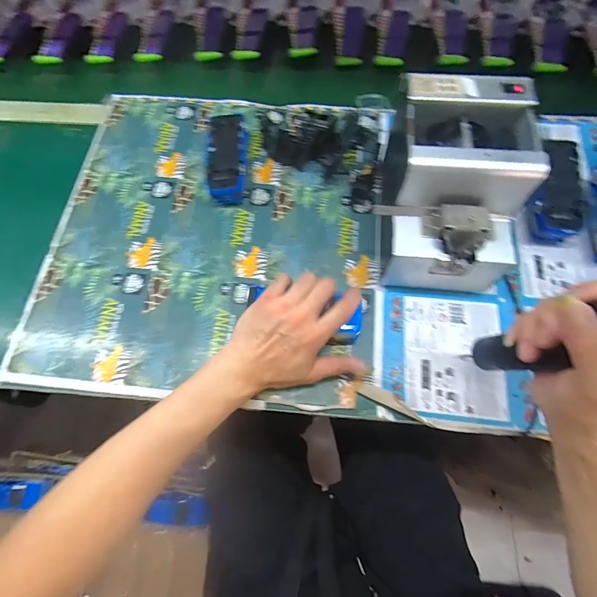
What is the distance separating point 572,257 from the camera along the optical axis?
42.8cm

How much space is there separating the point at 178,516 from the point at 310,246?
0.55m

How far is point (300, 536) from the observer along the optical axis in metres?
0.47

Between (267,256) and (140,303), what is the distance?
0.17 metres

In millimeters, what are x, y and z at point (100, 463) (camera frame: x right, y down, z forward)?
(-168, 140, 292)

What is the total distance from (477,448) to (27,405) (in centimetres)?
130.0

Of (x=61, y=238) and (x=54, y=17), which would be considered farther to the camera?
(x=54, y=17)

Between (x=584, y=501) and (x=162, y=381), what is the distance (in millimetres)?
405

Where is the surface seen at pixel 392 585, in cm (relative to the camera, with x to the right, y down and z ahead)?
(11.2, 34.1, 40.8)

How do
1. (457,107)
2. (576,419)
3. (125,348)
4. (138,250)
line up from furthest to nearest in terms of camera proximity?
(138,250)
(125,348)
(457,107)
(576,419)

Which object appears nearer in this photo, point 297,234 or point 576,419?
point 576,419

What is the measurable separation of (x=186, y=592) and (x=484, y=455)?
0.69 metres

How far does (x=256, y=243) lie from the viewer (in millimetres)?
454

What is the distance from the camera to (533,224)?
1.407ft

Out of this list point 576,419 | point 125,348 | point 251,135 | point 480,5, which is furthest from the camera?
point 480,5

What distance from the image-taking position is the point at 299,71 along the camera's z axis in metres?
0.58

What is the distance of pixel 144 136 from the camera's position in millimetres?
521

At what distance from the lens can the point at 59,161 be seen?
590mm

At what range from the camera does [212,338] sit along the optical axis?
407 millimetres

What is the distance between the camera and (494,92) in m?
0.34

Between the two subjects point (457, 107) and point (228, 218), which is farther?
point (228, 218)

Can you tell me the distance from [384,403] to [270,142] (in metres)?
0.38

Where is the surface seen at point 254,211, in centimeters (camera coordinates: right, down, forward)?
(-6.1, -11.9, 47.0)
